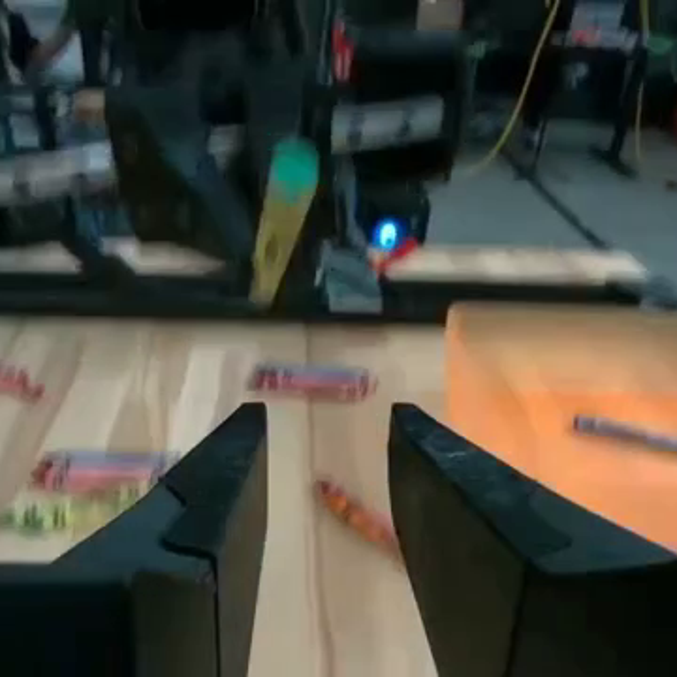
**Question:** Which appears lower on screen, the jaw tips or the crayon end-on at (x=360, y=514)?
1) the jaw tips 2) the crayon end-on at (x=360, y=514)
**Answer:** 2

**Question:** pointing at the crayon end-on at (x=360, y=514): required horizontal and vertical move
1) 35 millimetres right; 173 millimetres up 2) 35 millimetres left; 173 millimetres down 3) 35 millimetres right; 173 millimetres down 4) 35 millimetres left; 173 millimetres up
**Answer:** 3

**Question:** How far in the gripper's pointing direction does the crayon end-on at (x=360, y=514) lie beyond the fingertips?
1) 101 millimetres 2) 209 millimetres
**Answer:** 2

